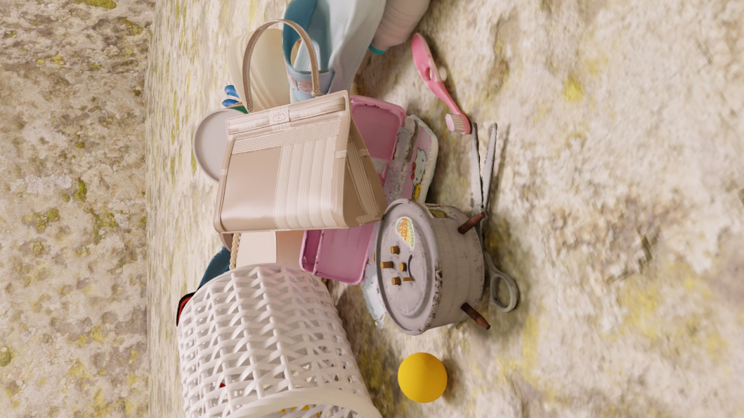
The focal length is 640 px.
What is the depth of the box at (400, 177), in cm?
61.6
